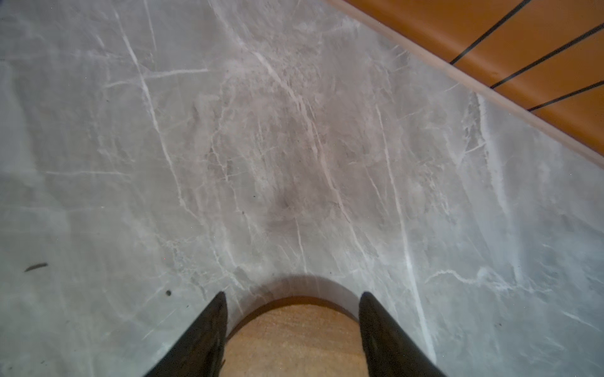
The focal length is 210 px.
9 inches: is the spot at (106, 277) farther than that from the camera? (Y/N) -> N
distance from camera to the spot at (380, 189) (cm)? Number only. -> 13.9
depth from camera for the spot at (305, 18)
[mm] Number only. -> 146
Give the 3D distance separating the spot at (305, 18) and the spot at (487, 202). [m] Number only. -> 0.171
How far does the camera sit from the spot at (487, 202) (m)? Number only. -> 0.142
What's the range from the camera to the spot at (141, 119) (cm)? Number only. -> 13.5
